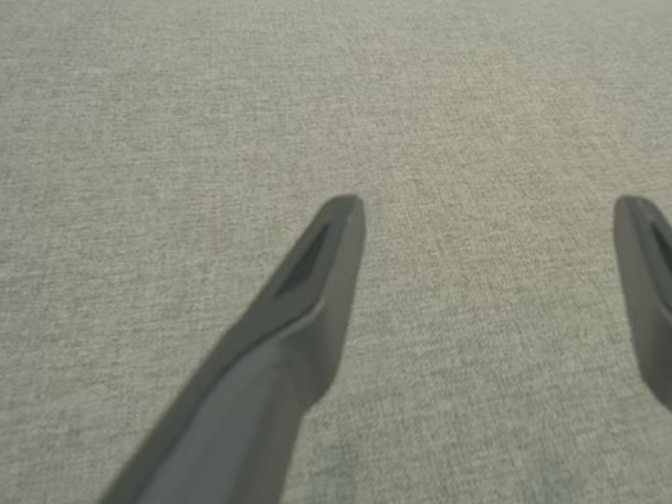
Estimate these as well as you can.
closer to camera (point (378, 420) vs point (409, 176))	Point (378, 420).
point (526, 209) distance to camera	0.193 meters.
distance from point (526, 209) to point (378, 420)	0.085 meters.
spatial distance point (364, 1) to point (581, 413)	0.246 meters.
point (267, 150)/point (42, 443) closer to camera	Point (42, 443).
